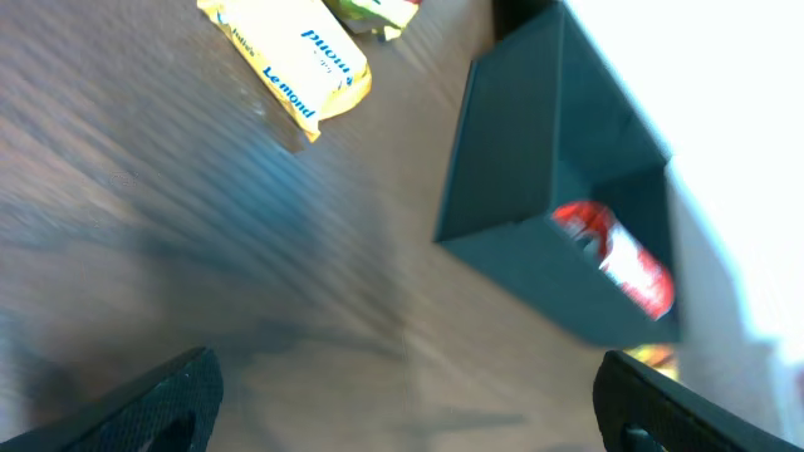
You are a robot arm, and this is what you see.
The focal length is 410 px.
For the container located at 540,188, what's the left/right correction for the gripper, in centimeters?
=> 7.1 to the right
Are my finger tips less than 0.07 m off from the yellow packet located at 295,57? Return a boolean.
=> false
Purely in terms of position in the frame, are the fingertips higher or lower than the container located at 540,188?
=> lower
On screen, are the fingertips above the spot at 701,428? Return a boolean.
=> true
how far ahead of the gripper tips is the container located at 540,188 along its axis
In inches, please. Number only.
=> 5.0
